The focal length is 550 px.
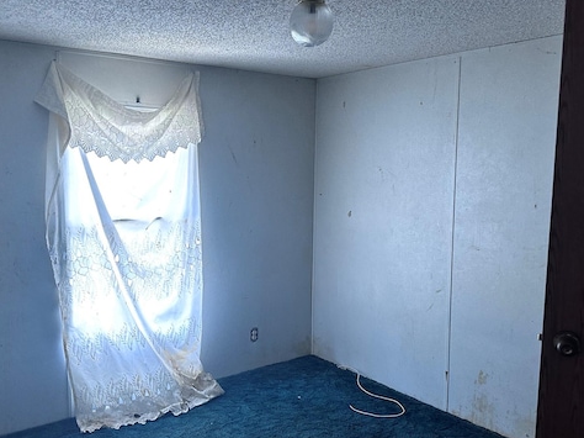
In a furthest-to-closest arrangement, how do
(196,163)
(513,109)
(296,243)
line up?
(296,243), (196,163), (513,109)

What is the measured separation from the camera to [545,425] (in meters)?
1.53

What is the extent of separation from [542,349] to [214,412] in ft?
7.51

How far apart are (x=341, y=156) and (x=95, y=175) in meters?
1.77

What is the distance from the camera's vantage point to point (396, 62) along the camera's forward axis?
357 cm

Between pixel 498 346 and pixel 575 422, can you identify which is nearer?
pixel 575 422

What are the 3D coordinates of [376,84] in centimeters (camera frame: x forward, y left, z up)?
(376, -57, 91)

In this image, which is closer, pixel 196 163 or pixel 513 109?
pixel 513 109

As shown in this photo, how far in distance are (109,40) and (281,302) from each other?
2.24 m

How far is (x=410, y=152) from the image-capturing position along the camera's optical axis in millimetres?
3555

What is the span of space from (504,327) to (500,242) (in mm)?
473

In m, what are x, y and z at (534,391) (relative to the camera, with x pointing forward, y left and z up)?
(2.94, -1.28, -0.92)

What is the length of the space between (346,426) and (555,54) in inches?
89.9

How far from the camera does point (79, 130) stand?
3027mm

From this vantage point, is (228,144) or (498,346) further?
(228,144)

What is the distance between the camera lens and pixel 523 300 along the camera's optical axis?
9.84 feet

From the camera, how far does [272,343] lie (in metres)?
4.16

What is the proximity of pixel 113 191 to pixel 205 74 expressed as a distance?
102cm

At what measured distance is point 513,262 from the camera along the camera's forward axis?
304 cm

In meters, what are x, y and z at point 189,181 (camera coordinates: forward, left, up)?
(3.54, 0.67, 0.24)

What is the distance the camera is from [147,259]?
3.35 m

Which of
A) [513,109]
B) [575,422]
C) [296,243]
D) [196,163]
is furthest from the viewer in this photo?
[296,243]

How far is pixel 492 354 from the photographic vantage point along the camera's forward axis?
10.3ft
